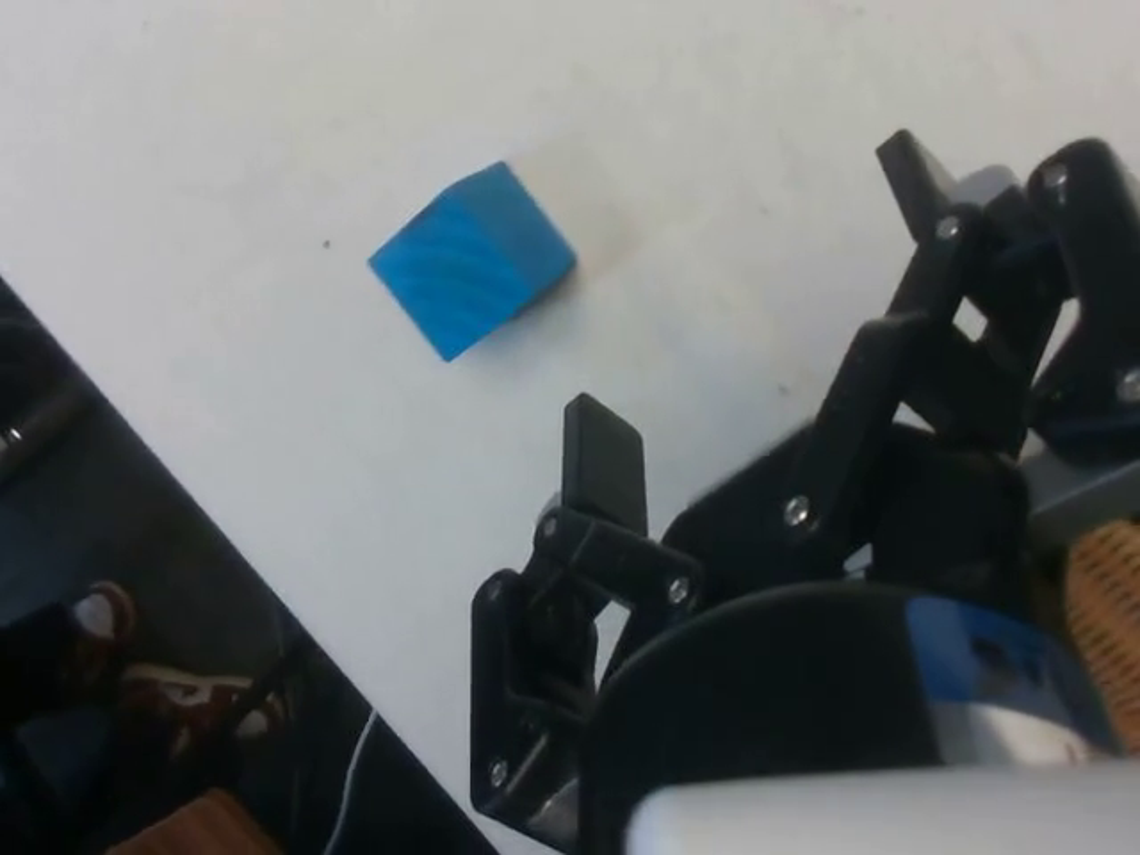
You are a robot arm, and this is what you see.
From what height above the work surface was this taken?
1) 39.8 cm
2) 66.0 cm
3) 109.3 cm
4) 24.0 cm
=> 1
